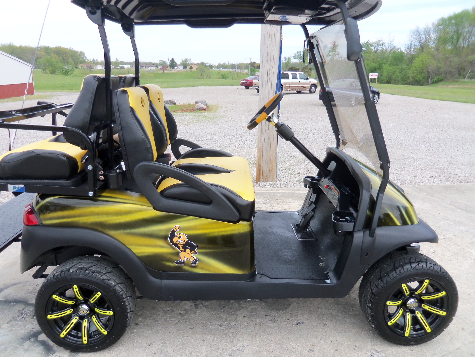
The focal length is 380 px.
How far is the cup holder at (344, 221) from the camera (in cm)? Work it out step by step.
Endpoints: (343, 210), (343, 235)
Actual size: about 12.5 cm
Size in the image = 235 - 210 = 25 px
Depth = focal length * actual size / size in the image = 380 * 12.5 / 25 = 190.0 cm
